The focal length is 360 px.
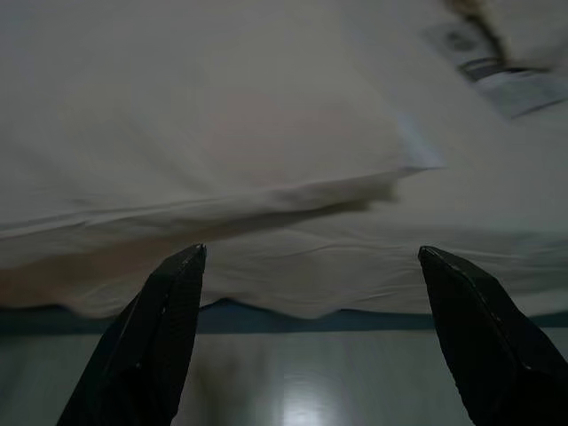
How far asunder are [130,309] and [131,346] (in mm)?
10

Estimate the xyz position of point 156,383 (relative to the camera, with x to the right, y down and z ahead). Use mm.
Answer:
(-25, 35, 70)

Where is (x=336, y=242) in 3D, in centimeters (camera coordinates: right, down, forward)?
(5.5, 3.7, 37.9)

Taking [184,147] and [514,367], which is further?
[184,147]

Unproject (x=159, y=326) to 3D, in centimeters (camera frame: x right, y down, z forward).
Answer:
(-2.6, 2.4, 7.4)

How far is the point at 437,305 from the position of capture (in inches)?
3.93

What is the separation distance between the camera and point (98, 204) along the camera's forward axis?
0.899 ft

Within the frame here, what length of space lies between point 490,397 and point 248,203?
250 mm

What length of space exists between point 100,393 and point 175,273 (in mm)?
31

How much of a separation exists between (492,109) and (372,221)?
0.821 ft

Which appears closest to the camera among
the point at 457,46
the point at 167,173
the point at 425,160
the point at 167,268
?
the point at 167,268

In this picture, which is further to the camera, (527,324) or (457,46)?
(457,46)

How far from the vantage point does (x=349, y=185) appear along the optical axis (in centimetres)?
32.9

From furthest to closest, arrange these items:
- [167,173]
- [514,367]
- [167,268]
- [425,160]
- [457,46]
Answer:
[457,46], [425,160], [167,173], [167,268], [514,367]

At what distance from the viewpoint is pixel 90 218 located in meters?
0.289

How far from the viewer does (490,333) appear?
74mm

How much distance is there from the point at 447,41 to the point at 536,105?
0.159 metres

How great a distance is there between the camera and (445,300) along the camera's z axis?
0.313 ft

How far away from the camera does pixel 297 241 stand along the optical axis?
1.232 ft

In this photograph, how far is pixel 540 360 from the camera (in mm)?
64

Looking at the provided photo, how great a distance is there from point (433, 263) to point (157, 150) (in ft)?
0.781

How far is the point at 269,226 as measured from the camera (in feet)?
1.151
